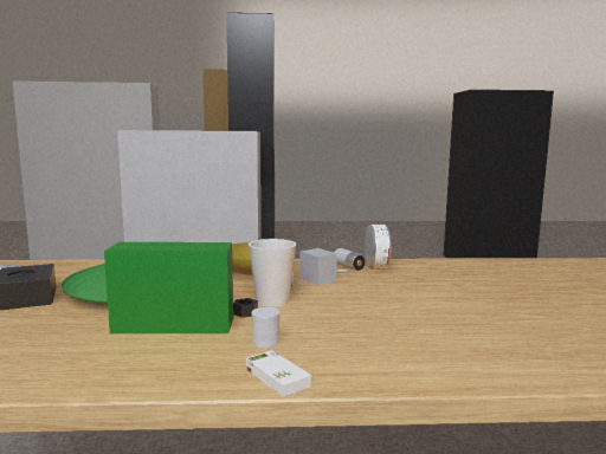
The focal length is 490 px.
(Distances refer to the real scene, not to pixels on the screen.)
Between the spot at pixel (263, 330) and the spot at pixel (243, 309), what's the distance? Roughly 107 mm.
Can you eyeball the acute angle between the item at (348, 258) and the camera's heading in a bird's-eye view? Roughly 33°.
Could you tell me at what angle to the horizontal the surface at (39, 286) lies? Roughly 89°.
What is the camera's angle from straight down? Roughly 79°.
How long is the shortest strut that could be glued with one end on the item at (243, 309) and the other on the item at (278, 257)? Roughly 20 mm.
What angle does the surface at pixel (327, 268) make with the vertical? Roughly 0°.
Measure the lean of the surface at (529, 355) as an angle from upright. Roughly 90°.
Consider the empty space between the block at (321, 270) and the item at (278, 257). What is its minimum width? Roughly 78 mm.
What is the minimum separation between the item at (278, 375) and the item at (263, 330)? Roughly 37 mm.
